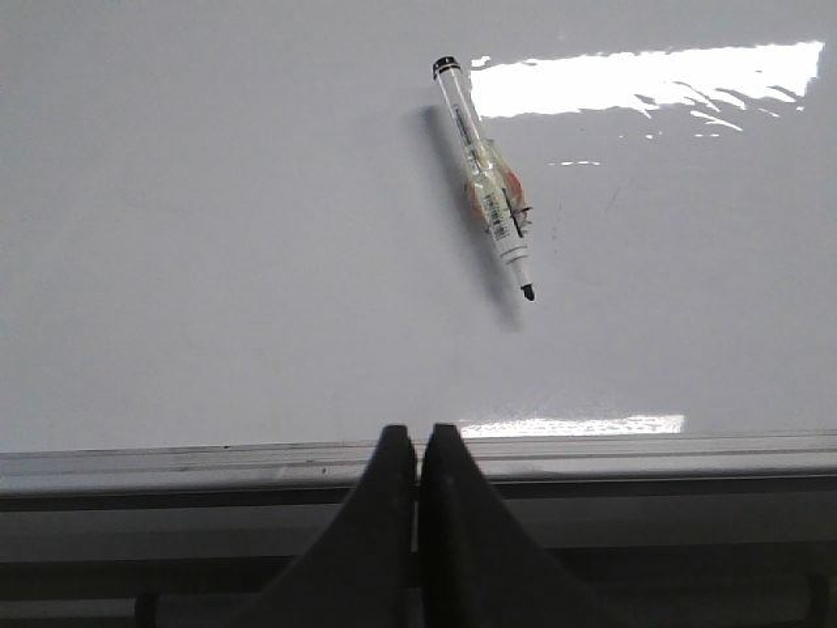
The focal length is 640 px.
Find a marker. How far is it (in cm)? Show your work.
Pixel: (495, 190)
Endpoints: (433, 71), (528, 256)
Size in the image = sqrt((528 - 433)**2 + (256 - 71)**2) = 208 px
Physical size ~ 11.2 cm
Depth = focal length * physical size / size in the image = 640 * 11.2 / 208 = 34.5 cm
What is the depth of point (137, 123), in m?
0.357
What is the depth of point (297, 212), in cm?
34.5
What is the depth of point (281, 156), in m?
0.354
